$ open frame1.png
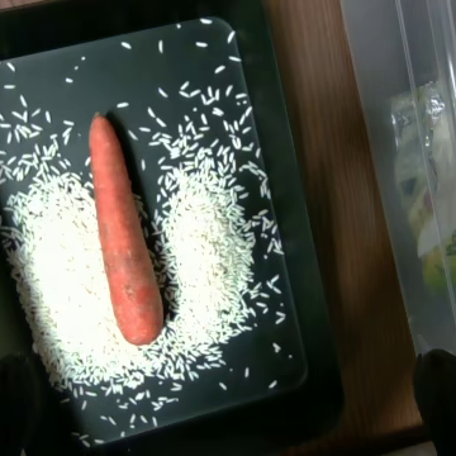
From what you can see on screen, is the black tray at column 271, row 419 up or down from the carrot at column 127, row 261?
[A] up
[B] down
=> B
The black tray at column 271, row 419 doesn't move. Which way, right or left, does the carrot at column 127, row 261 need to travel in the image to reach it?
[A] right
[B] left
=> A
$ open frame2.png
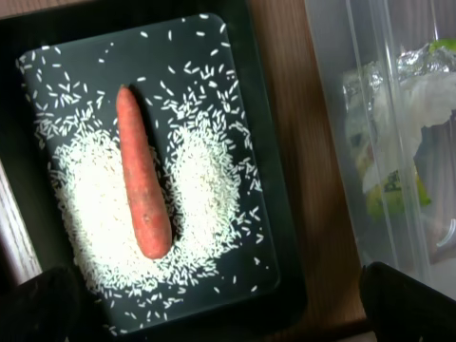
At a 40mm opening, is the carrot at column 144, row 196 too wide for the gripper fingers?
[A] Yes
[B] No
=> B
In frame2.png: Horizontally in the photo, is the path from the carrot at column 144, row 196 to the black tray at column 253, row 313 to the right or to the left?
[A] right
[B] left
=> A
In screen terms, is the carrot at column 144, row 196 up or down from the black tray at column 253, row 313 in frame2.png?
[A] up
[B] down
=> A
